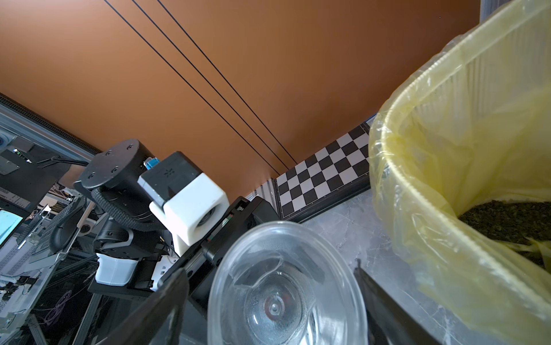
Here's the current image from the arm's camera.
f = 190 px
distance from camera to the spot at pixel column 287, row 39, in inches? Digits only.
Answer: 17.8
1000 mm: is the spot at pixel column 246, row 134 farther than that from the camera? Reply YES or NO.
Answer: NO
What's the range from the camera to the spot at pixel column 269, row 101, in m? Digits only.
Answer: 0.530
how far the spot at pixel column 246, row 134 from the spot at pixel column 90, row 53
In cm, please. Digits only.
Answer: 37.2
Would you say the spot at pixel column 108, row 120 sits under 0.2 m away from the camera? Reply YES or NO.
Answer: NO
